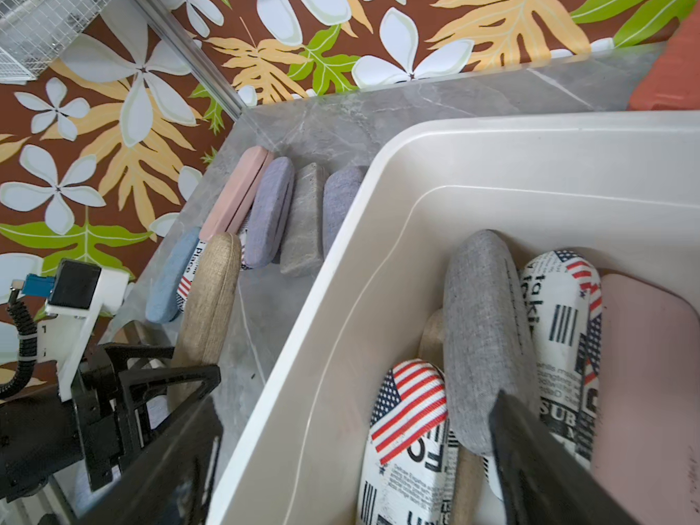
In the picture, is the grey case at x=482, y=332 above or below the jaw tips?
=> above
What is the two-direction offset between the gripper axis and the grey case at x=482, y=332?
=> right by 8.9 centimeters; down by 7.2 centimeters
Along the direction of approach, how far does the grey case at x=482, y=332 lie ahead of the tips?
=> 11.1 centimeters
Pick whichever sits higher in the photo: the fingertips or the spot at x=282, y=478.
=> the fingertips
